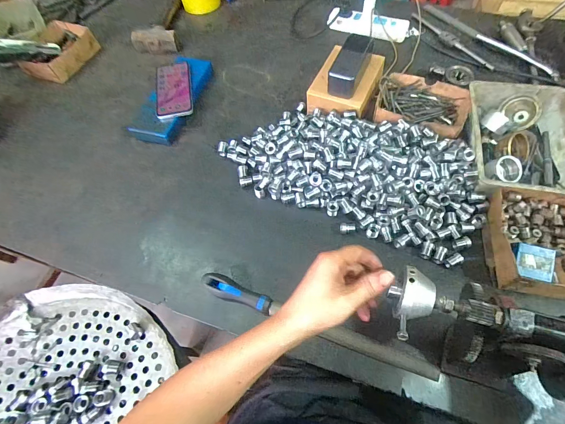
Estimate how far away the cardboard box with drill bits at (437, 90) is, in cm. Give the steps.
Opposite edges: (378, 94), (468, 115)
Actual size across the line of sight ≈ 19.1 cm
Size in pixels = √((468 − 378)² + (115 − 94)²) = 92 px
Focal length ≈ 290 px
Depth = focal length × actual size / size in pixels = 290 × 19.1 / 92 = 60.2 cm
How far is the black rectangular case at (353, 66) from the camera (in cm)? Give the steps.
Opposite edges: (363, 35), (334, 96)
Actual size across the line of sight ≈ 13.6 cm
Size in pixels = √((363 − 334)² + (96 − 35)²) = 68 px
Depth = focal length × actual size / size in pixels = 290 × 13.6 / 68 = 58.0 cm
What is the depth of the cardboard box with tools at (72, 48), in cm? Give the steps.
Opposite edges: (83, 25), (41, 79)
Actual size across the line of sight ≈ 17.5 cm
Size in pixels = √((83 − 41)² + (79 − 25)²) = 68 px
Depth = focal length × actual size / size in pixels = 290 × 17.5 / 68 = 74.6 cm
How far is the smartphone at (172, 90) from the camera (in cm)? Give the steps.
Opposite edges: (174, 63), (174, 117)
Actual size across the line of sight ≈ 12.3 cm
Size in pixels = 117 − 63 = 54 px
Depth = focal length × actual size / size in pixels = 290 × 12.3 / 54 = 66.1 cm
